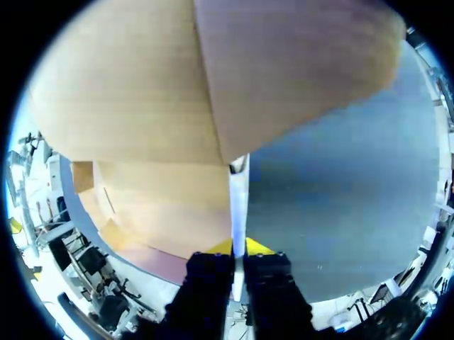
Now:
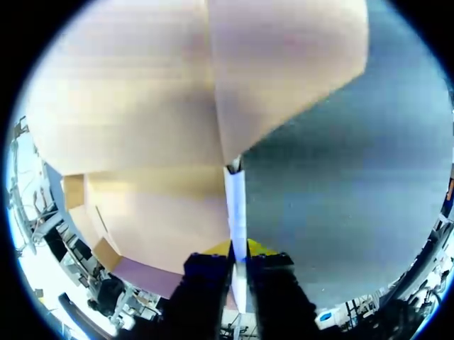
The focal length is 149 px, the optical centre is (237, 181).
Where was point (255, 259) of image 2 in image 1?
on the gripper
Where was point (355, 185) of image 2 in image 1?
[318, 152]
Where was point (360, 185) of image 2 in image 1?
[323, 152]
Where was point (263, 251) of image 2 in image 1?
on the gripper
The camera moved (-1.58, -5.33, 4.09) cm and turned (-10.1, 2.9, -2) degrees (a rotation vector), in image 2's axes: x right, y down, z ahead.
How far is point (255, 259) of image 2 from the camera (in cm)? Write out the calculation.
Match in image 1: it moves with the camera, so can't triangulate
Depth ≈ 7.3 cm
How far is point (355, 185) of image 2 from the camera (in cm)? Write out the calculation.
Match in image 1: (318, 152)
Lens distortion: too large to triangulate
Depth ≈ 8.9 cm
